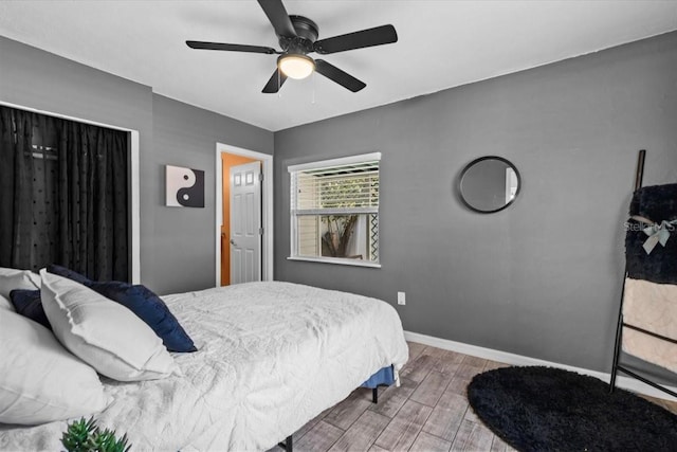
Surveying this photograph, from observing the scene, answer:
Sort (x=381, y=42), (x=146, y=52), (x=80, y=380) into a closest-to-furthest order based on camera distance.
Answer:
(x=80, y=380), (x=381, y=42), (x=146, y=52)

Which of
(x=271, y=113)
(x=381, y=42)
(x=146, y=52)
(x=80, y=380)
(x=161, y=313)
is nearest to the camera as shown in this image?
(x=80, y=380)

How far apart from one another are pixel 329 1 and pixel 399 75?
1.07 meters

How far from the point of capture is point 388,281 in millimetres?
3404

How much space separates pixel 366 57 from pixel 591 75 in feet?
5.60

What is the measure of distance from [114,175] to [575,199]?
3846 millimetres

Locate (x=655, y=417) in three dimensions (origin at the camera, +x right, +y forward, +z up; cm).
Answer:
(191, 191, -116)

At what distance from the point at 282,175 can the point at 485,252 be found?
2662 mm

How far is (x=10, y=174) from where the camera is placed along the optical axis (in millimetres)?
2258

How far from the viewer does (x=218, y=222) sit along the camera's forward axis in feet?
11.9

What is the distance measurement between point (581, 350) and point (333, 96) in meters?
3.06

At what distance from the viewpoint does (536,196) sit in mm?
2605

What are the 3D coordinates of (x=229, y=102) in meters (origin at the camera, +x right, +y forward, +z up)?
(-1.15, 3.33, 1.30)

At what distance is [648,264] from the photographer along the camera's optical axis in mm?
2029

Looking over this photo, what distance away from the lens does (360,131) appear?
359 cm

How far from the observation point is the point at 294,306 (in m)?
2.10

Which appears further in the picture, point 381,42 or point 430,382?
point 430,382

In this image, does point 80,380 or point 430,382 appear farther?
point 430,382

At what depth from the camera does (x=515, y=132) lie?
106 inches

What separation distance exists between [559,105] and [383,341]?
2292 millimetres

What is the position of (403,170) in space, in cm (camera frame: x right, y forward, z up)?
(68, 330, 58)

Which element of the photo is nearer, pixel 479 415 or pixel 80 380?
pixel 80 380

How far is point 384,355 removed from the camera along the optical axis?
6.57 feet
